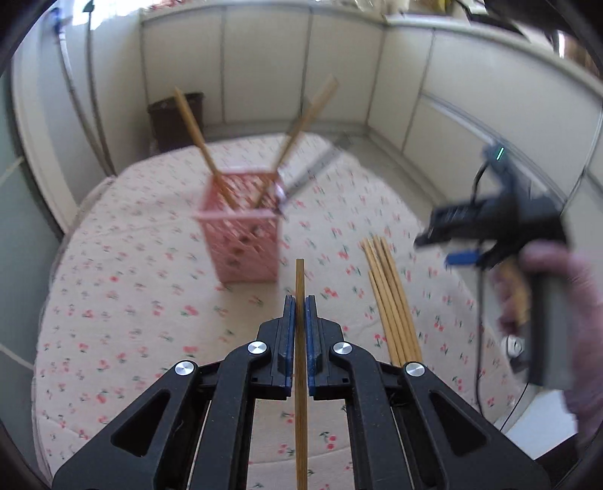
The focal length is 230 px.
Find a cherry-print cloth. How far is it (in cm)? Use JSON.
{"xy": [139, 302], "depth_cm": 21.3}
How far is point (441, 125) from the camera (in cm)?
67.9
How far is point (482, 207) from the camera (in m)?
0.138
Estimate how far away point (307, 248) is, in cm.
29.1
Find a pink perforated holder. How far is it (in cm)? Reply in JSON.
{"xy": [241, 239], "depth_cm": 19.6}
